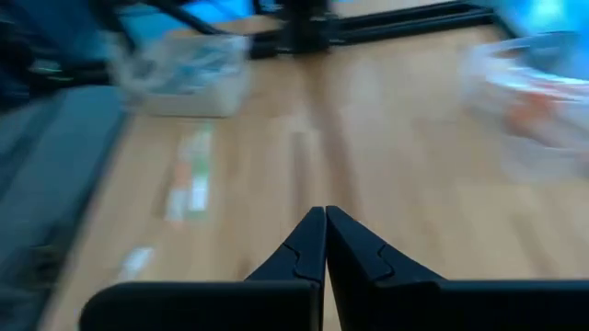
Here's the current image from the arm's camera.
How far off is pixel (x=218, y=39) from whoever took this picture? Answer in centimeters.
approx. 52.2 cm
What's the 3D distance pixel (x=379, y=74) to pixel (x=17, y=184)? Answer in centimeters.
approx. 196.4 cm
What is the distance between the camera and pixel (x=17, y=184)? Answer in centimeters.
approx. 157.3 cm
From pixel (x=484, y=172), how far is pixel (x=431, y=236)? Answer in centimeters.
approx. 12.5 cm
In terms of distance from the camera, by what margin does pixel (x=379, y=74) exceed pixel (x=484, y=172)? Answer in centimeters.
approx. 14.5 cm
Farther one, pixel (x=26, y=100) or pixel (x=555, y=252)?
pixel (x=26, y=100)
Tell me the distance between the camera and pixel (x=431, y=236). Answer in centimeters.
approx. 36.0 cm
